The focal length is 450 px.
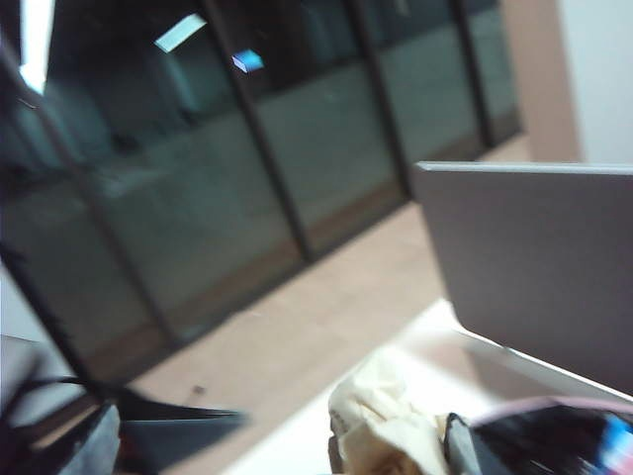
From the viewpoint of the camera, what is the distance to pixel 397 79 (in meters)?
3.411

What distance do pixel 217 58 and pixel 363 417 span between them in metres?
2.915

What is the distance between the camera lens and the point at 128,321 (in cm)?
261.2

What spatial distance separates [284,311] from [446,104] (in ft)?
7.243

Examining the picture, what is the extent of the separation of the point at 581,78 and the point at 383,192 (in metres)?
2.025

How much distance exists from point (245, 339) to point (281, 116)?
57.67 inches

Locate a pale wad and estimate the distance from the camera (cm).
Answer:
(381, 426), 9.8 cm

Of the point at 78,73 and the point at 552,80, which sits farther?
the point at 78,73

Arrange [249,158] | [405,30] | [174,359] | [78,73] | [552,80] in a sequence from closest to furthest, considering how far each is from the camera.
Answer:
[552,80]
[78,73]
[174,359]
[249,158]
[405,30]

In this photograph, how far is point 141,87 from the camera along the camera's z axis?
8.290ft

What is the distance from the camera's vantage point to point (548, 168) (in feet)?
1.781

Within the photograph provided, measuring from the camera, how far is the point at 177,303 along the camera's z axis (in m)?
2.751

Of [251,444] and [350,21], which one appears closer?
[251,444]

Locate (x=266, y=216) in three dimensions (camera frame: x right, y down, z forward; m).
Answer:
(-0.376, -0.134, 3.029)

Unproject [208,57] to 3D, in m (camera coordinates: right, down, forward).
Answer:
(-0.681, -1.063, 2.696)

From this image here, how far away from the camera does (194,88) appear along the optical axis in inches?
105.30

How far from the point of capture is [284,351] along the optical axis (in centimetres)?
233.0

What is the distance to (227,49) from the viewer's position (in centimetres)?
275.2
